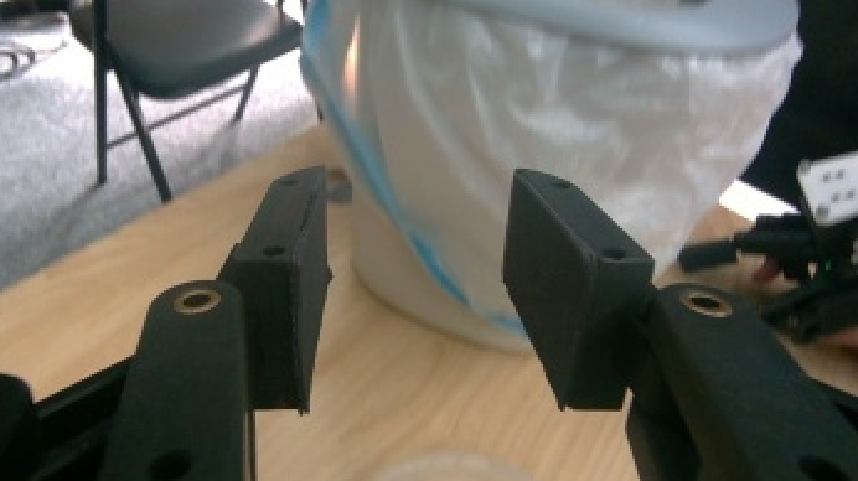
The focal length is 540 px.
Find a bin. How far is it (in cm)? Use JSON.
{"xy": [539, 107], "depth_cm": 22.4}
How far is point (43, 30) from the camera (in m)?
1.819
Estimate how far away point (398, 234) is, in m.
0.332
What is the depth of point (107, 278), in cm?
39.9
